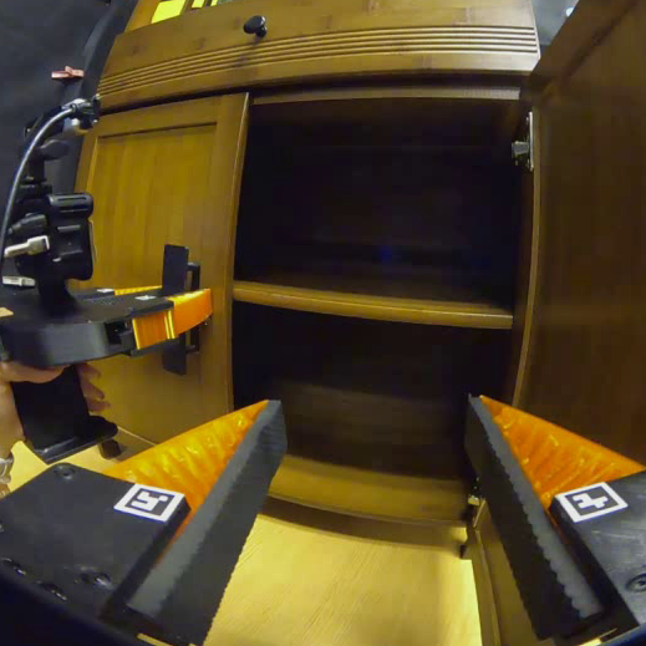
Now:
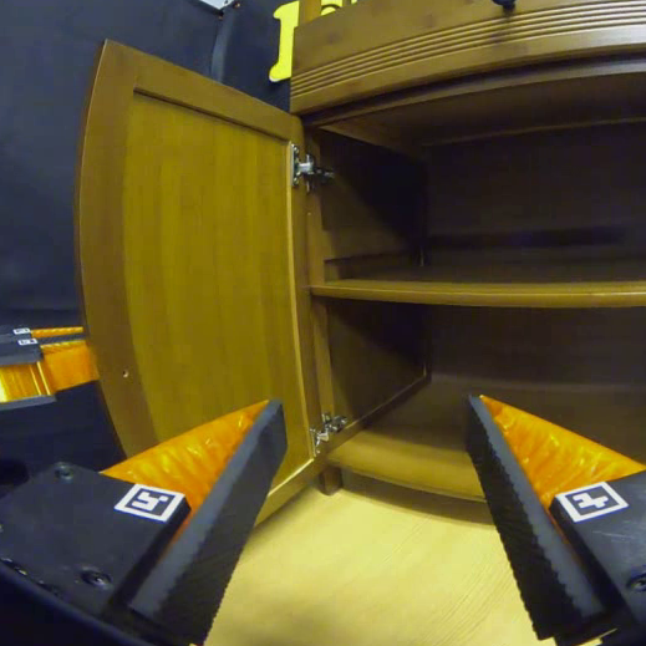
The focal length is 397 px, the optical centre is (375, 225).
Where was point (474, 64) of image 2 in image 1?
[215, 84]
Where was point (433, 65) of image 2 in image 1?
[188, 82]
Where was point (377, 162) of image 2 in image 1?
hidden
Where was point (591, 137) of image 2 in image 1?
[374, 158]
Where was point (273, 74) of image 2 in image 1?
hidden
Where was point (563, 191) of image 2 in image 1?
[337, 206]
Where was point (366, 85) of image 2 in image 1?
[141, 95]
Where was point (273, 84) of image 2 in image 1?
hidden
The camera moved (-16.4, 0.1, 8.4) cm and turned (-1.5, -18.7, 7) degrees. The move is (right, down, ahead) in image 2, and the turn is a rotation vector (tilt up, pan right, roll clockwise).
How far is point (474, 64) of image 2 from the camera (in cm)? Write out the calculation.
Same point in image 1: (215, 84)
Lens distortion: too large to triangulate
Depth ≈ 35.5 cm
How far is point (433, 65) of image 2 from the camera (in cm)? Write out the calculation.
Same point in image 1: (188, 82)
Lens distortion: too large to triangulate
Depth ≈ 37.8 cm
